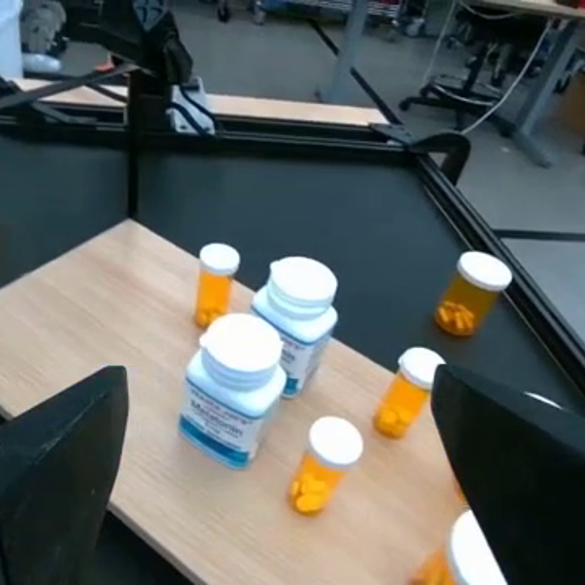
Query: Suppose something hits the small orange bottle at (405, 398) on the side opposite the white bottle at (234, 374). Does the small orange bottle at (405, 398) move left or right in the image?
Result: left
Query: Turn this picture upside down. Is the small orange bottle at (405, 398) then on the right or left of the white bottle at (234, 374)?
Result: left
